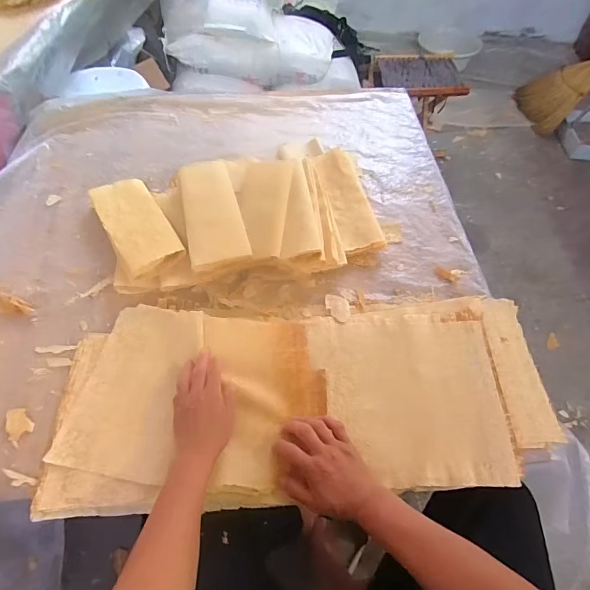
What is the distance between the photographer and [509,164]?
1692 millimetres

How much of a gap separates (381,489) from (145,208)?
0.649 m

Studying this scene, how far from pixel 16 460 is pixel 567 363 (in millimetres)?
1407

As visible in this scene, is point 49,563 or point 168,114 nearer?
point 49,563

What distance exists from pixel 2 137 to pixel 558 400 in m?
1.629

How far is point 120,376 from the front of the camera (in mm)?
640

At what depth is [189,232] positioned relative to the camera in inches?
28.95

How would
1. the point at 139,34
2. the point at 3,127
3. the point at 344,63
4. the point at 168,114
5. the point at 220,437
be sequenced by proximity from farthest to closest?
the point at 344,63 → the point at 139,34 → the point at 168,114 → the point at 3,127 → the point at 220,437

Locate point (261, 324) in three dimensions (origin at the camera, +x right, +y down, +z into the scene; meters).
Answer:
(-0.056, 0.050, 0.675)

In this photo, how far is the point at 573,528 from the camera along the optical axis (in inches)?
26.48

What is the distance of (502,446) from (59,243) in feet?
2.881

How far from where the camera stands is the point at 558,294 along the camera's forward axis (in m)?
1.363

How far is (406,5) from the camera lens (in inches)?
88.23

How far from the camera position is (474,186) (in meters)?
1.703

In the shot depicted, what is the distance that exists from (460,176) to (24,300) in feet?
5.478

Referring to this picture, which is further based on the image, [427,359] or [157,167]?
[157,167]

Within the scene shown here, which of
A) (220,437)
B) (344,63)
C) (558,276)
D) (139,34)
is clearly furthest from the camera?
(344,63)

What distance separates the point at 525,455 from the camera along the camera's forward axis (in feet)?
1.940

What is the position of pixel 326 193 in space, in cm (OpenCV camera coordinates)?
(6.7, -21.5, 84.5)

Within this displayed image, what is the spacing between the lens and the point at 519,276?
4.495 ft

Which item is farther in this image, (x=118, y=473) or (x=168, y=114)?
(x=168, y=114)

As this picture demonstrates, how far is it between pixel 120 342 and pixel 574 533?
2.713 ft

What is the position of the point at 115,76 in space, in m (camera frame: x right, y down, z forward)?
(-0.568, -0.691, 1.263)
